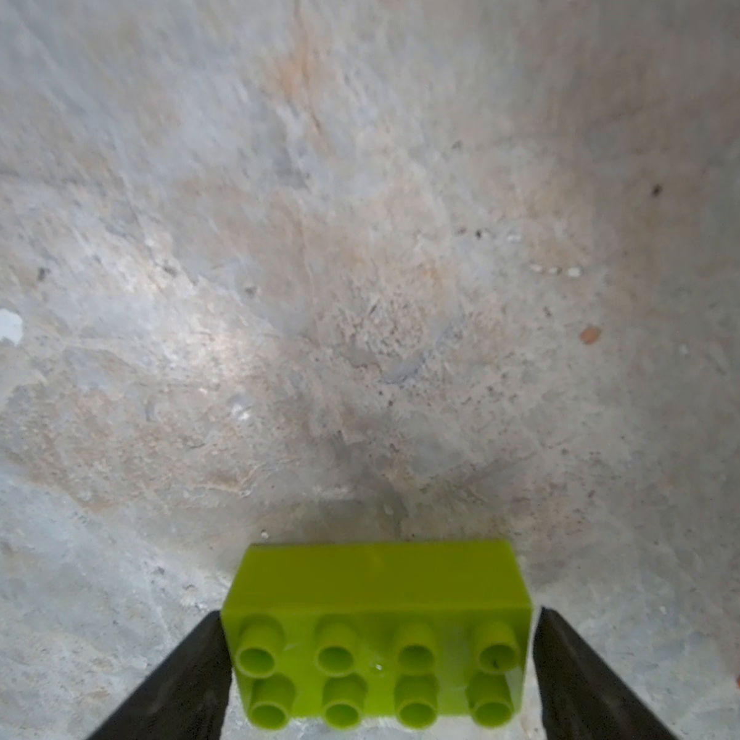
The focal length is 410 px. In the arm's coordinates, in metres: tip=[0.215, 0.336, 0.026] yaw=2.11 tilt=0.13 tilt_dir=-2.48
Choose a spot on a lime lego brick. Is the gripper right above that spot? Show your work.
Lime lego brick: pixel (380, 615)
Going straight down, the gripper lands at: (380, 626)
Error right in the image ≈ 0.000 m
Error up in the image ≈ 0.013 m
Image right, in the arm's axes = (cos(yaw), sin(yaw)) = (cos(2.11), sin(2.11)) = (-0.513, 0.858)
Image up, in the arm's axes = (-sin(yaw), cos(yaw)) = (-0.858, -0.513)
Move = error right × image right + error up × image up = 0.000 × (-0.513, 0.858) + 0.013 × (-0.858, -0.513) = (-0.011, -0.007) m
New position = tip + move = (0.215, 0.336) + (-0.011, -0.007) = (0.204, 0.329) m
Distance to move = √((-0.011)² + (-0.007)²) = 0.013 m
Lined up (within 0.02 m)? 0.013 < 0.02, so yes
